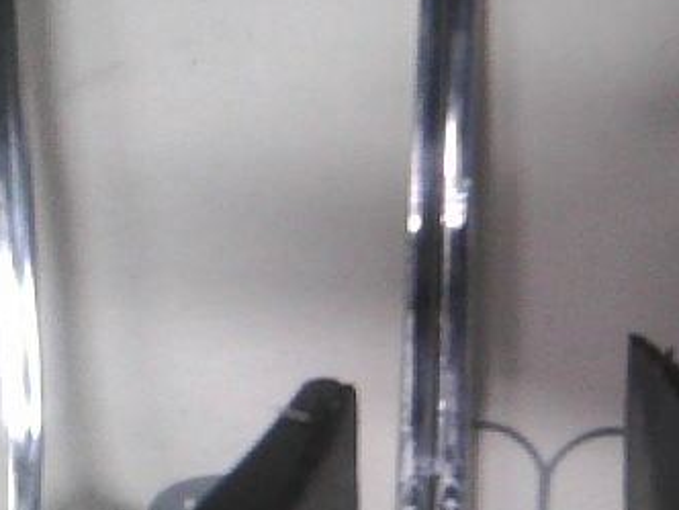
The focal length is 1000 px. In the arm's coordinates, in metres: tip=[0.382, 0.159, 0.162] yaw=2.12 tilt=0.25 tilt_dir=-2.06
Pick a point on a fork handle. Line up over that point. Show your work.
Fork handle: at (1, 158)
Where the gripper would land: (537, 333)
Gap right in the picture: about -0.083 m
Gap up in the picture: about 0.030 m
Picture right, in the arm's axes = (cos(yaw), sin(yaw)) = (cos(2.12), sin(2.12)) = (-0.522, 0.853)
Picture up, in the arm's axes = (-sin(yaw), cos(yaw)) = (-0.853, -0.522)
Move = gap right * picture right + gap up * picture up = -0.083 * (-0.522, 0.853) + 0.030 * (-0.853, -0.522) = (0.018, -0.086) m
Goal = tip + move = (0.382, 0.159) + (0.018, -0.086) = (0.400, 0.073) m
Length of the move = sqrt(0.018^2 + (-0.086)^2) = 0.088 m
Lined up already (within 0.02 m)? 0.088 >= 0.02, so no
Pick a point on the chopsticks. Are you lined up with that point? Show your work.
Chopsticks: at (446, 220)
Where the gripper would land: (537, 333)
Gap right in the picture: about -0.013 m
Gap up in the picture: about 0.019 m
Picture right, in the arm's axes = (cos(yaw), sin(yaw)) = (cos(2.12), sin(2.12)) = (-0.522, 0.853)
Picture up, in the arm's axes = (-sin(yaw), cos(yaw)) = (-0.853, -0.522)
Move = gap right * picture right + gap up * picture up = -0.013 * (-0.522, 0.853) + 0.019 * (-0.853, -0.522) = (-0.009, -0.021) m
Goal = tip + move = (0.382, 0.159) + (-0.009, -0.021) = (0.373, 0.138) m
Length of the move = sqrt((-0.009)^2 + (-0.021)^2) = 0.023 m
Lined up (within 0.02 m)? 0.023 >= 0.02, so no
